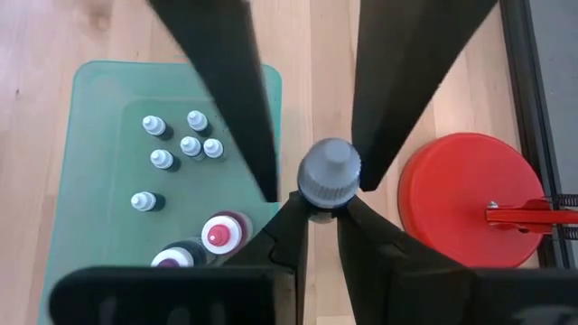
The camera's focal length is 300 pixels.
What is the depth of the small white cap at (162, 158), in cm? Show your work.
Real size ≈ 2.0 cm
Opposite edges: (150, 158), (172, 158)
Apparent size = 172 − 150 = 22 px
Depth = focal length × real size ÷ apparent size = 300 × 2.0 ÷ 22 = 27.3 cm
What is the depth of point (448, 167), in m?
0.301
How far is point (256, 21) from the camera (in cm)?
35.2
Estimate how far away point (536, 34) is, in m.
0.346
